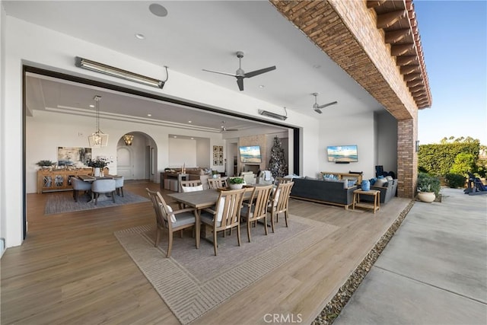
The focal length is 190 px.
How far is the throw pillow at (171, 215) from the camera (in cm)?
262.1
